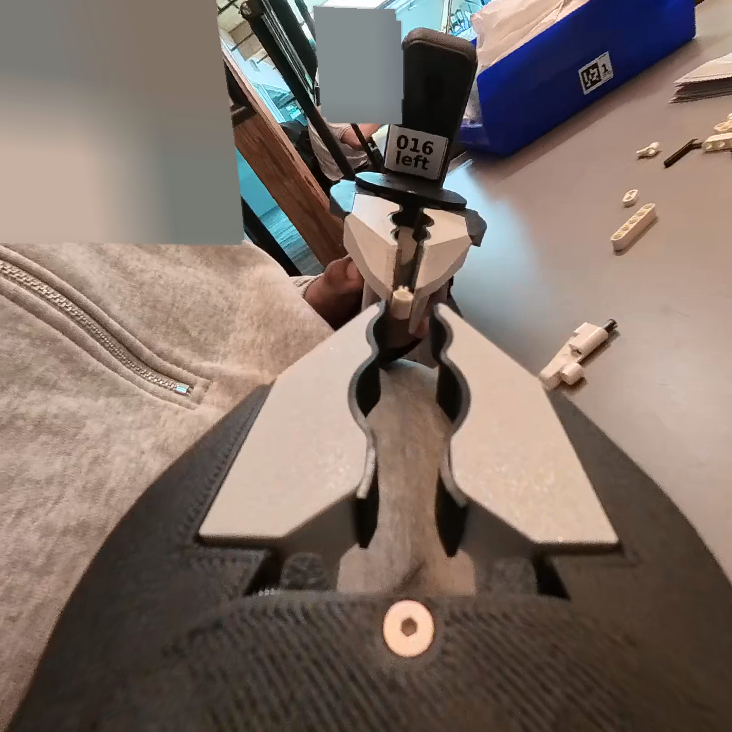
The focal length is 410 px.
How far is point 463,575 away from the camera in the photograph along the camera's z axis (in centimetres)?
15.4

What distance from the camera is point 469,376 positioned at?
0.095 m

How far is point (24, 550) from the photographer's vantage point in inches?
5.24

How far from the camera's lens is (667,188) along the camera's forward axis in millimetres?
253

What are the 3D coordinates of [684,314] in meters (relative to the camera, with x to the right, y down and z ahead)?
(0.148, -0.024, 0.174)

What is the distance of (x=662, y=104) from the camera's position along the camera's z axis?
1.170 ft

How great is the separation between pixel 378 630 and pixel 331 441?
0.036 metres

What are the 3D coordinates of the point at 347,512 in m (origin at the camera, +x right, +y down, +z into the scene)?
(-0.002, 0.024, 0.071)

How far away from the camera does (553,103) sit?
46.9 centimetres

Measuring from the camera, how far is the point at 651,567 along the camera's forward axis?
0.057 metres

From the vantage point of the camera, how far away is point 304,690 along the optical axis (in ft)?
0.158

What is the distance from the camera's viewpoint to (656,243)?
22.0 cm

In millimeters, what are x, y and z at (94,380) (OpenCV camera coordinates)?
(-106, 5, 180)

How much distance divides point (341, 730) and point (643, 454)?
0.144 metres
